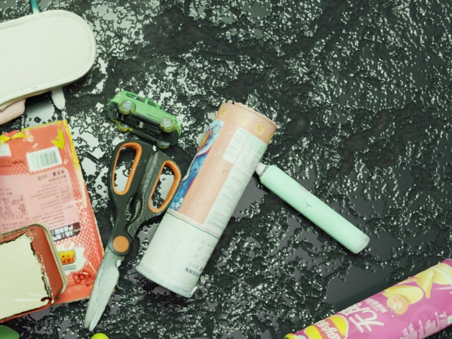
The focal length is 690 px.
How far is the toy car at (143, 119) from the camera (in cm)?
80.4
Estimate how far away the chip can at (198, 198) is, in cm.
77.5
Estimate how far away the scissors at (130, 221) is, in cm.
78.2
